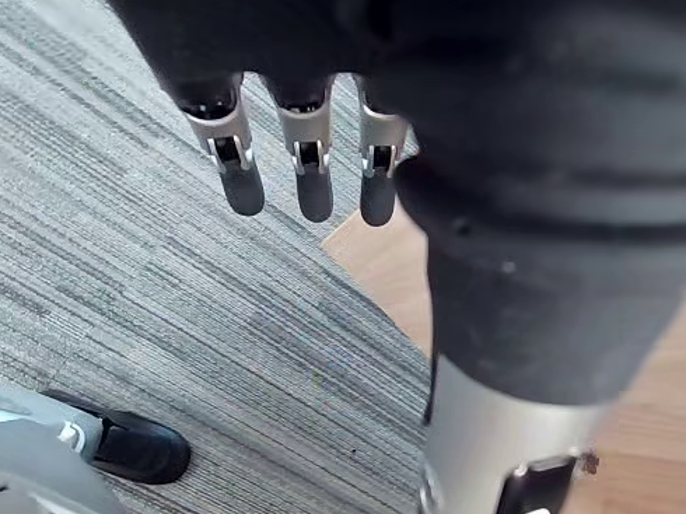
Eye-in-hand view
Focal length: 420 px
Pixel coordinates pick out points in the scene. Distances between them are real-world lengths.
how far between the spot at x=345, y=426 and the spot at x=249, y=325
Use a full sentence. -> A straight line from the spot at x=345, y=426 to the spot at x=249, y=325 would be 20.3 cm long.
please estimate depth for the spot at x=664, y=479
Use a full sentence. -> Along the camera's viewing axis, the spot at x=664, y=479 is 48.1 cm out.
Which is at less depth: the spot at x=249, y=325 or the spot at x=569, y=37? Use a full sentence. -> Depth-wise, of the spot at x=249, y=325 and the spot at x=569, y=37, the nearer is the spot at x=569, y=37.
From the camera, how far is the spot at x=345, y=426? Use a full sentence. -> In camera coordinates, the spot at x=345, y=426 has a depth of 60.9 cm.
